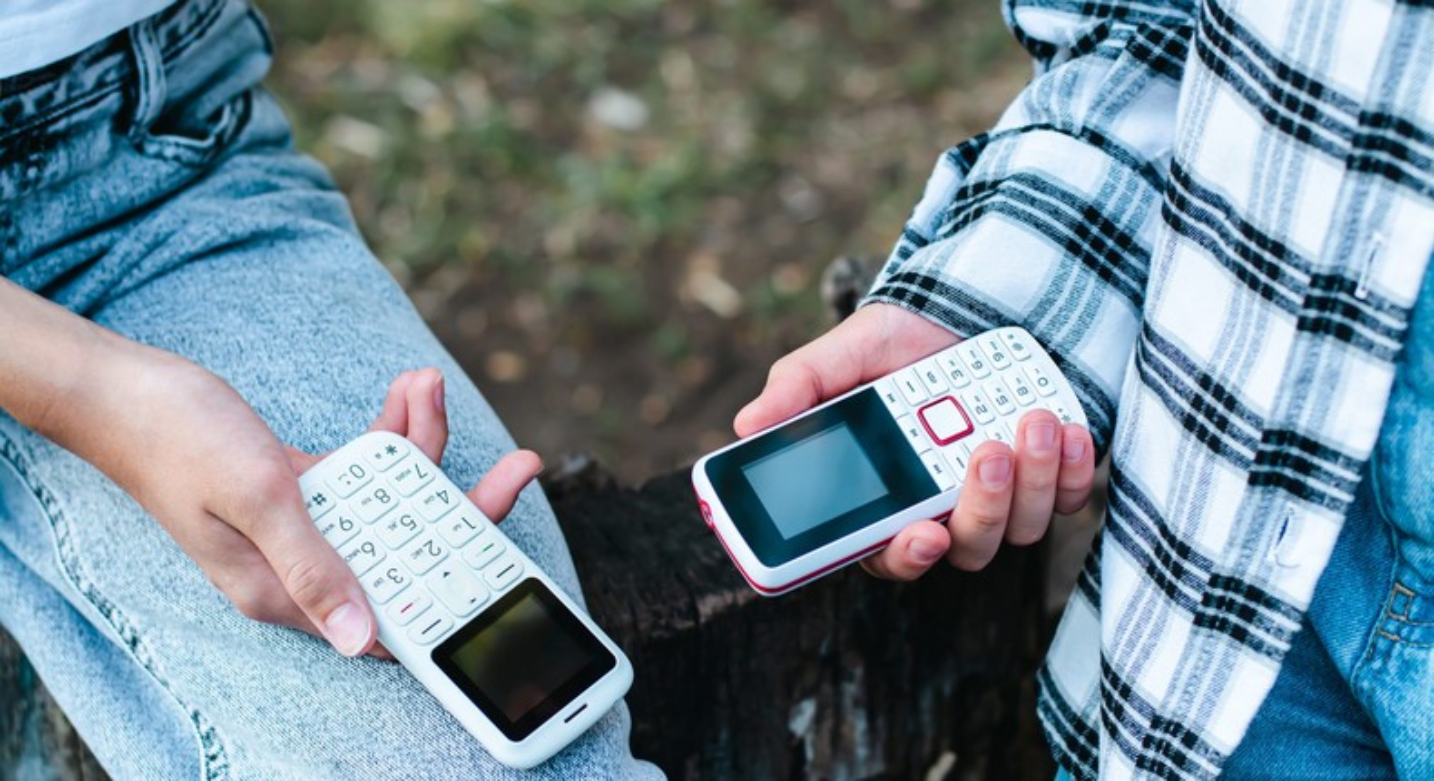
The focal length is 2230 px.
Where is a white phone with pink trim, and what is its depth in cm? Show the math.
Pixel: (874, 458)
Edges: (721, 542), (1051, 360)
Apparent size = √((1051 - 721)² + (542 - 360)²) = 377 px
Actual size ≈ 10.8 cm
Depth = focal length × actual size / apparent size = 2230 × 10.8 / 377 = 63.9 cm
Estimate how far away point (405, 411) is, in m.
0.643
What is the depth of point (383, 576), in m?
0.622
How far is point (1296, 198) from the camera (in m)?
0.566
